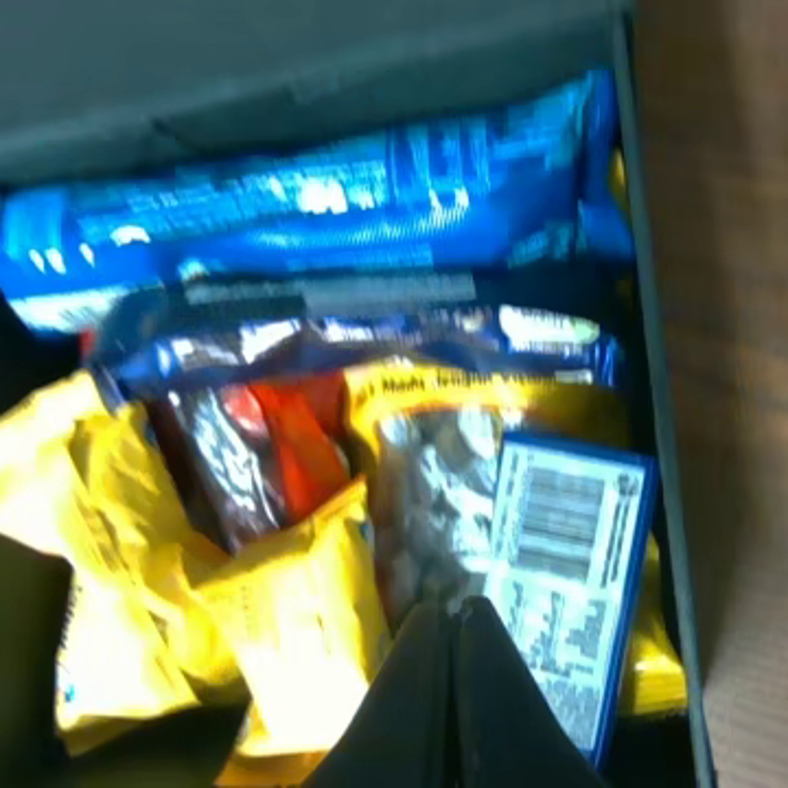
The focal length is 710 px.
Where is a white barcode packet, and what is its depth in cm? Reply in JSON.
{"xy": [574, 500], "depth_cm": 16.6}
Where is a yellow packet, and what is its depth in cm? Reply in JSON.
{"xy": [292, 594], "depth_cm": 17.7}
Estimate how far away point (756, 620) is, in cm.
21.4
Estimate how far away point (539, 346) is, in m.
0.174
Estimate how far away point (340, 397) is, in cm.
19.3
